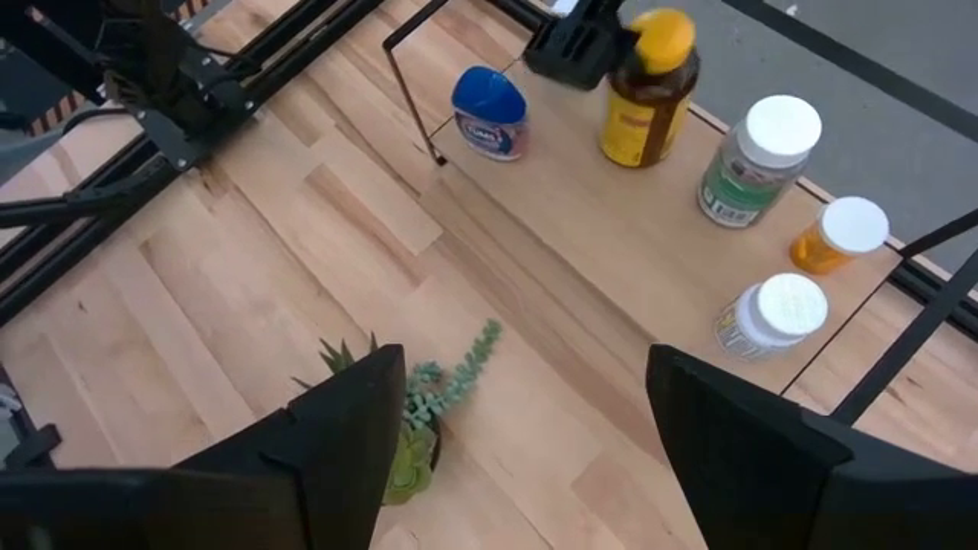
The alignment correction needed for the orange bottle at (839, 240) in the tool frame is 10.0 inches right and 1.8 inches down.
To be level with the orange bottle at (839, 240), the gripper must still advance 10.2 inches.
